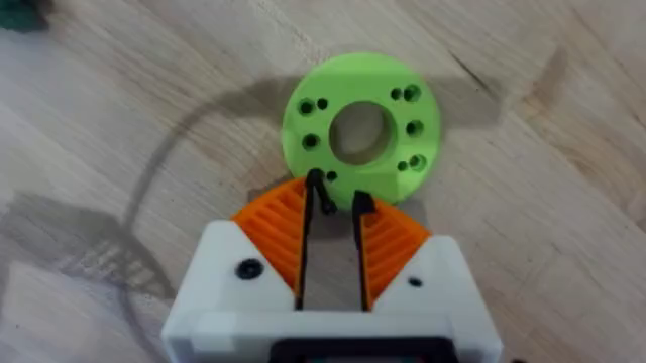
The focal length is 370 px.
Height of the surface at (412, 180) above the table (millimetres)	26
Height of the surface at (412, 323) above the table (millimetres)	136
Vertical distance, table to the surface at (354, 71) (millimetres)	20
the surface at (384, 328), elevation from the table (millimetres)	137
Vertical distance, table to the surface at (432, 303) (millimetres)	130
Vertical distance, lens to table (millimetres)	218
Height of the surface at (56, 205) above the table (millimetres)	0
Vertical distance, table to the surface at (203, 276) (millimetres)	116
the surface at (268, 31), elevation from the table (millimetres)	0
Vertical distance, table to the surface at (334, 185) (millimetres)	44
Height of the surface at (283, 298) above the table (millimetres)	127
